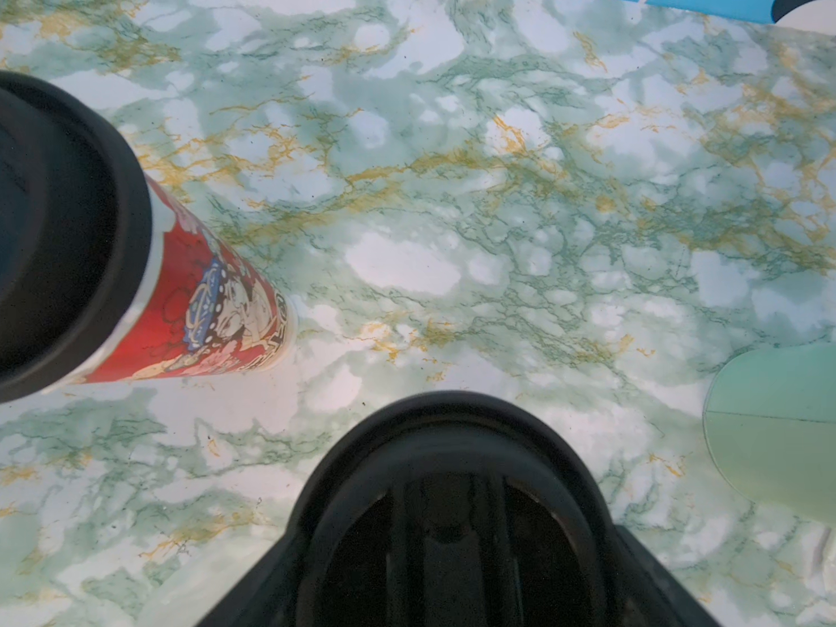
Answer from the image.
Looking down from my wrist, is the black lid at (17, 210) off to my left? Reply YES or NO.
YES
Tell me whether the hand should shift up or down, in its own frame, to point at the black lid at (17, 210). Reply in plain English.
For pointing at the black lid at (17, 210), the required vertical shift in gripper coordinates is up.
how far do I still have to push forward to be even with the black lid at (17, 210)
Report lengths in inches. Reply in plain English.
The black lid at (17, 210) lies ahead of the gripper tips, along the gripper axis, by 1.3 in.
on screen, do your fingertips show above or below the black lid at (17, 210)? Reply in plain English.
The fingertips appear below the black lid at (17, 210) in the photo.
